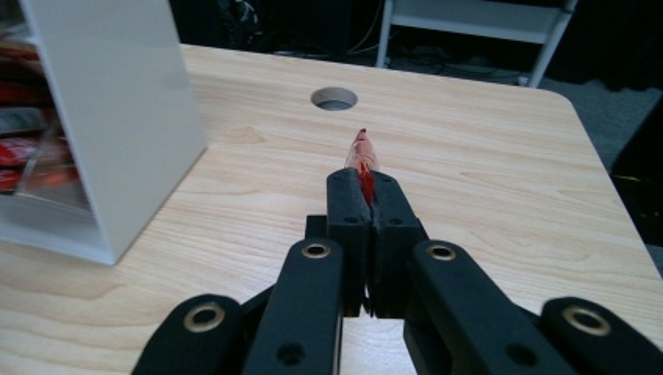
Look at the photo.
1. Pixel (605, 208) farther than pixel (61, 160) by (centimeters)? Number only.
8.5
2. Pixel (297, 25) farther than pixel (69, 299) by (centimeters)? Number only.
139.9
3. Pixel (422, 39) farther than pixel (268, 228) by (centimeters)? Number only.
173.8
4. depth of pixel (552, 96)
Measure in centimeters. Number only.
37.8
